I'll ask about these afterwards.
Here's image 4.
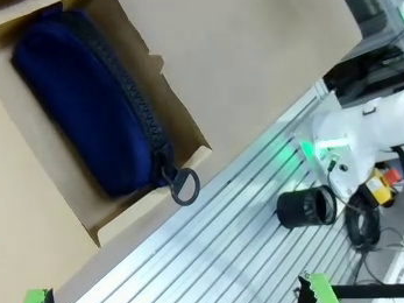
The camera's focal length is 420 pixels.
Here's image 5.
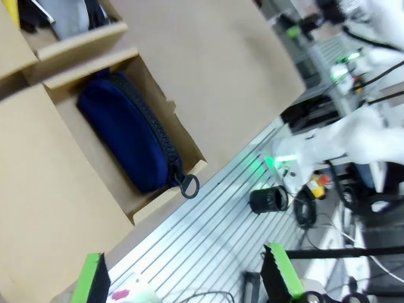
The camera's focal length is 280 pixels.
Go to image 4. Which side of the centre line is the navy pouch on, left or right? left
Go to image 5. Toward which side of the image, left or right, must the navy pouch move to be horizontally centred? right
